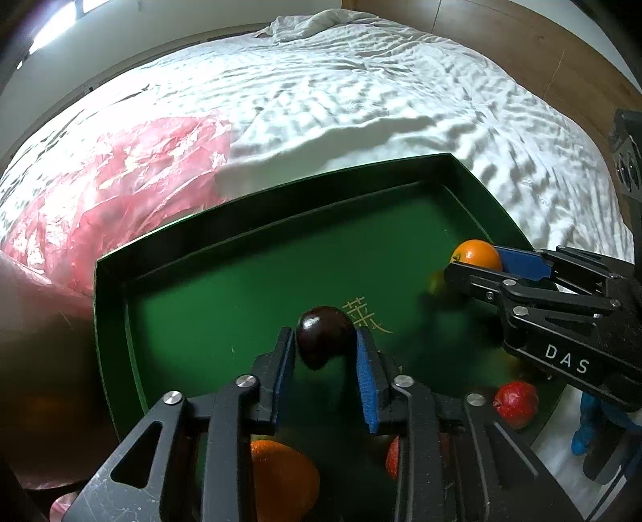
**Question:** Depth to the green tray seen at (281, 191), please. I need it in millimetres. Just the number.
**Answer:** 149

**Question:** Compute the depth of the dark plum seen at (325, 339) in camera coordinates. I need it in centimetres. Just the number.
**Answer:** 11.0

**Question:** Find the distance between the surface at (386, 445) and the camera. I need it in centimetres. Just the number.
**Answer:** 10.5

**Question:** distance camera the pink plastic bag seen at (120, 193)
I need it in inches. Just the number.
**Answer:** 5.7

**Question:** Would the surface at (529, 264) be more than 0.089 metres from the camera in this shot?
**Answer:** yes

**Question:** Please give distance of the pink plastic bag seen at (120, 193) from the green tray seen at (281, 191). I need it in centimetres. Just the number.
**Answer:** 14.2

